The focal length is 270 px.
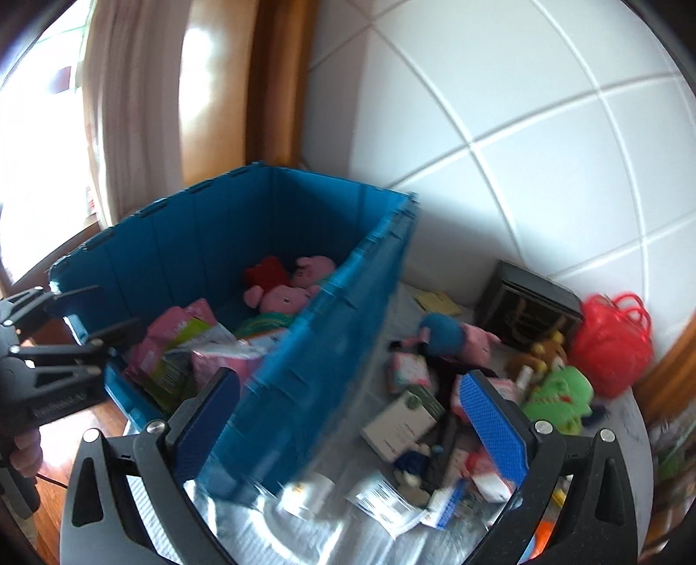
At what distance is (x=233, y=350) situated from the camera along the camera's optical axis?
0.925 feet

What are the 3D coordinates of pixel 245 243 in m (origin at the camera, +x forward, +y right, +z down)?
(0.625, -0.255, -0.128)

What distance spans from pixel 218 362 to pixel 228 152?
61.2cm

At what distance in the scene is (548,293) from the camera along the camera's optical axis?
0.541 meters

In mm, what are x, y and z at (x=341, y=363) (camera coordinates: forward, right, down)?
(276, -7, 72)

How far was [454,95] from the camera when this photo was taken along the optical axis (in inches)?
18.08

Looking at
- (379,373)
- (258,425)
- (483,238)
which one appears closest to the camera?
(258,425)

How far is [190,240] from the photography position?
1.522ft

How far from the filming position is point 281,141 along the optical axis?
0.587m

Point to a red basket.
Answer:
[614, 343]

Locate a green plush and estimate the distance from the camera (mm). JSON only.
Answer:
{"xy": [561, 396], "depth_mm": 352}

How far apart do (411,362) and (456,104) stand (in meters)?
0.598

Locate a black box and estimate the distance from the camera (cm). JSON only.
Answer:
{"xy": [527, 304], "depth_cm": 54.5}

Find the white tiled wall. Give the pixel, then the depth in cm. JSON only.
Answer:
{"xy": [522, 131], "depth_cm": 43.8}

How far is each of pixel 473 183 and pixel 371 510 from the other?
71.1 cm

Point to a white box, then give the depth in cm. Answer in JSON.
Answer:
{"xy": [400, 422], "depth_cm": 40.7}

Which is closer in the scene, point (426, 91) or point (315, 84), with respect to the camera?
point (426, 91)

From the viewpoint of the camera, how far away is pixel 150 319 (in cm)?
41.3

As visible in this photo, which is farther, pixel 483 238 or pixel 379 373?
pixel 483 238

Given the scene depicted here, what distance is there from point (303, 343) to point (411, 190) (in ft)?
1.909

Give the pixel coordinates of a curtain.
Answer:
(131, 109)

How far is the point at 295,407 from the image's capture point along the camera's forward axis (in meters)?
0.181

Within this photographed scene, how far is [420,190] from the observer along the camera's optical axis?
25.08 inches
